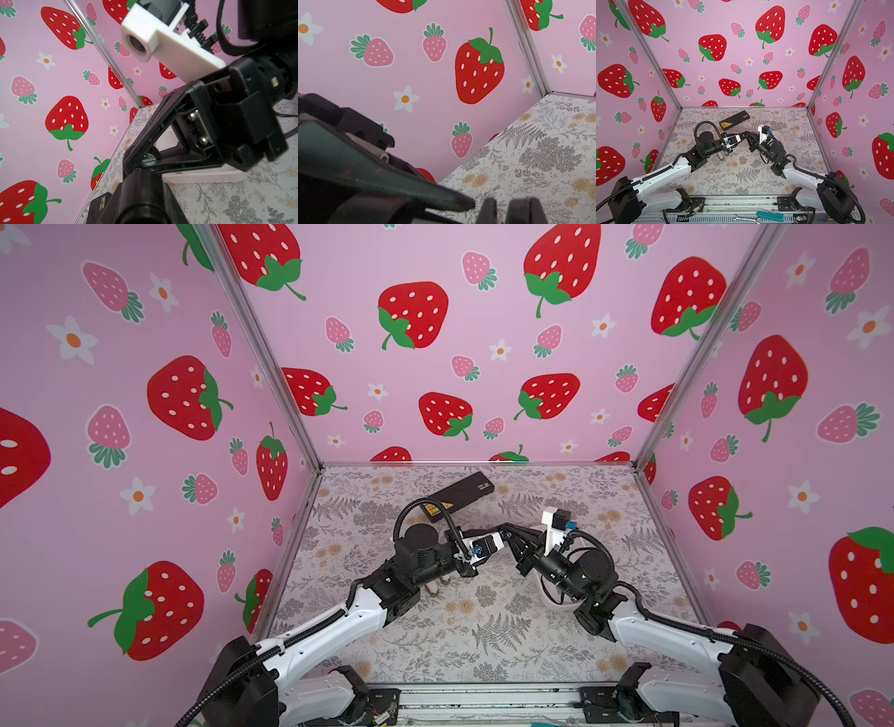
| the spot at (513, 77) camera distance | 33.5 in |
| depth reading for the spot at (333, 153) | 5.2 in |
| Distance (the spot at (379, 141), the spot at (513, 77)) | 28.3 in |
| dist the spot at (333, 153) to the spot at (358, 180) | 0.7 in |
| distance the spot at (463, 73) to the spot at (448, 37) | 4.1 in |
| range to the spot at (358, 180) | 4.9 in |
